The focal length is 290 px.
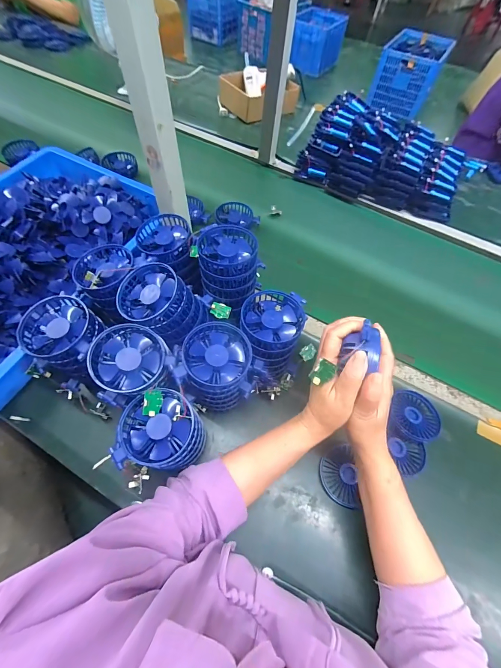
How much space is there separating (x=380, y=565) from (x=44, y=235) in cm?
71.7

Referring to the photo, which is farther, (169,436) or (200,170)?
(200,170)

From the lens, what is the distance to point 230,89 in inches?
35.83

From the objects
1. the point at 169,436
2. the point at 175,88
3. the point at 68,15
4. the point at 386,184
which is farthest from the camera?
the point at 68,15

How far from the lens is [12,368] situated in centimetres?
44.3

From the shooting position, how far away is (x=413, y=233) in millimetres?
789

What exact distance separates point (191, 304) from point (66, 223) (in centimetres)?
31.8

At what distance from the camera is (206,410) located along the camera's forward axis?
0.464m

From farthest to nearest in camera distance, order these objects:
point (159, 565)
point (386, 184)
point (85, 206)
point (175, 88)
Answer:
point (175, 88), point (386, 184), point (85, 206), point (159, 565)

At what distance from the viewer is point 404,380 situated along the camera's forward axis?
0.518m

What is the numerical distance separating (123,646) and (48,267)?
1.727 feet

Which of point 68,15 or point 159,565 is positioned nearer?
point 159,565

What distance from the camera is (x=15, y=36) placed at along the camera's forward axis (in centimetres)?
109.9

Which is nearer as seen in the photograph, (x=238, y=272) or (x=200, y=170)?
(x=238, y=272)

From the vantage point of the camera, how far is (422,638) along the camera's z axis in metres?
0.290

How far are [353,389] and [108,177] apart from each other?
0.657 metres

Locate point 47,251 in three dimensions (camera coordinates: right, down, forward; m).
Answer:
(-0.359, -0.145, 0.515)

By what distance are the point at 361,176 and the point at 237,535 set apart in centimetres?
83.2

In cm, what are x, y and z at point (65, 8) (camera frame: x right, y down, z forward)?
(-73.5, -129.4, 115.7)

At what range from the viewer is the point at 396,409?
483 mm

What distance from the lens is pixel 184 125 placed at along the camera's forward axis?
842 mm

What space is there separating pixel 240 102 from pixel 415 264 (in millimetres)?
731

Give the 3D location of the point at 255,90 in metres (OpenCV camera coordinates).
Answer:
(0.017, -0.787, 0.940)
